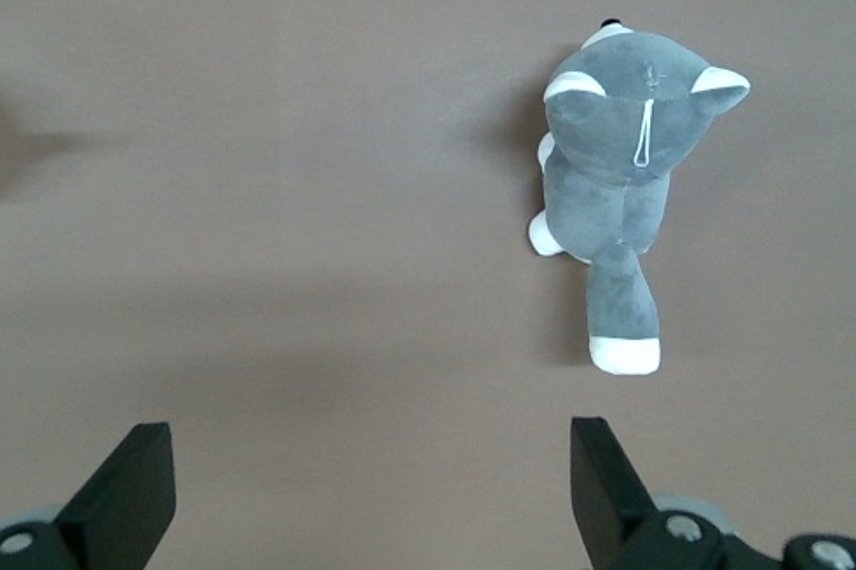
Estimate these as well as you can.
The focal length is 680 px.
1. What lateral offset separates the toy located at [631, 100] from the gripper's fingertips in cm?
right: 16.0 cm
2. What forward distance along the gripper's axis separates the fingertips from the toy located at [631, 100] in cm?
approx. 30.7 cm
3. In the wrist camera, up or down from the end effector centerline, how far is the toy located at [631, 100] in cm?
up: 8.3 cm
